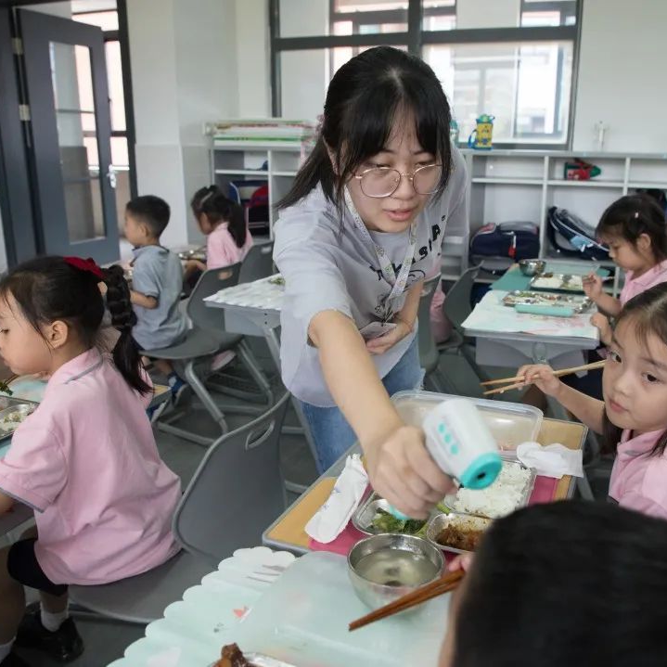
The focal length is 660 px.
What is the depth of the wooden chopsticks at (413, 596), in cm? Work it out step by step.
Edges: (350, 631), (464, 574)
Physical span ≈ 15.5 cm
Apparent span = sqrt((464 - 350)^2 + (631 - 574)^2) = 127 px
Distance from the camera = focal length * physical span / apparent span = 660 * 15.5 / 127 = 80.6 cm
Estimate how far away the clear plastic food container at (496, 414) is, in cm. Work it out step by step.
Edges: (392, 400), (543, 420)
Physical span ≈ 34.8 cm
Apparent span = sqrt((543 - 392)^2 + (420 - 400)^2) = 152 px
Distance from the camera = focal length * physical span / apparent span = 660 * 34.8 / 152 = 151.1 cm
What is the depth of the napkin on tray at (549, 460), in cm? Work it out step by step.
Edges: (516, 456), (582, 461)
Physical span ≈ 13.2 cm
Apparent span = sqrt((582 - 516)^2 + (461 - 456)^2) = 66 px
Distance from the camera = focal length * physical span / apparent span = 660 * 13.2 / 66 = 132.0 cm
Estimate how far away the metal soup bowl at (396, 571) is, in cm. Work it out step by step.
Edges: (354, 589), (437, 547)
Physical span ≈ 13.1 cm
Apparent span = sqrt((437 - 354)^2 + (589 - 547)^2) = 93 px
Distance from the camera = focal length * physical span / apparent span = 660 * 13.1 / 93 = 93.0 cm
